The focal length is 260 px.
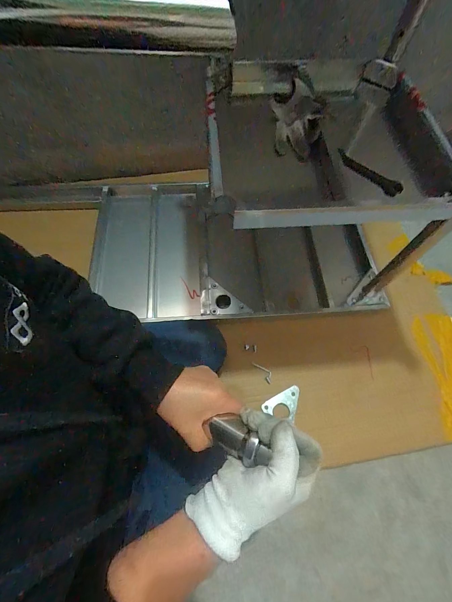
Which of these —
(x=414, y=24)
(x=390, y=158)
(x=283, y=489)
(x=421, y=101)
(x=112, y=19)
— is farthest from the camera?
(x=390, y=158)

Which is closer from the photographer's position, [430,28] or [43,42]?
[43,42]

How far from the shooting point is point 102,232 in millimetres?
994

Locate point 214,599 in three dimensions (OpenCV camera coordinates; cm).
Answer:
(-2.1, 55.5, 49.0)

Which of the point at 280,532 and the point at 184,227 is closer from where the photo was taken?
the point at 280,532

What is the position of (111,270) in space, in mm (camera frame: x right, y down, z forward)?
(-476, -126, 1095)

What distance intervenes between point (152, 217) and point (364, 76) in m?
0.70

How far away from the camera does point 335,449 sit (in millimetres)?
580

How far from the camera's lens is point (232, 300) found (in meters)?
0.69

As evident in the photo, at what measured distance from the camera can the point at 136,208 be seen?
901 millimetres

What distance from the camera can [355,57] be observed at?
0.60 m

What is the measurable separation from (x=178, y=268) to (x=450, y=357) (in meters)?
0.95

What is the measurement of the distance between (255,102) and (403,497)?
95.0cm

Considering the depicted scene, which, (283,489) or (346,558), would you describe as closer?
(283,489)

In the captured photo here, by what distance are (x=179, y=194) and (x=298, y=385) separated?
2.248 feet

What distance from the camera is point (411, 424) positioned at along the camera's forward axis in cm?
61.2

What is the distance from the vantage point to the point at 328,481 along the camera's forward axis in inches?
22.36

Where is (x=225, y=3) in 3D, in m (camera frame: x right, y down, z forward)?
(0.000, -0.196, 0.174)

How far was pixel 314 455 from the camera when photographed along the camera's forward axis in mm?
260

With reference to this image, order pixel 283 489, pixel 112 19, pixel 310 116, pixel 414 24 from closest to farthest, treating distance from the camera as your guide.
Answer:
1. pixel 112 19
2. pixel 283 489
3. pixel 310 116
4. pixel 414 24

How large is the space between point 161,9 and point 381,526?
2.724ft

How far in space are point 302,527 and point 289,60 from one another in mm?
993

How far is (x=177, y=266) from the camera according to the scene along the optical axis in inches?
44.36
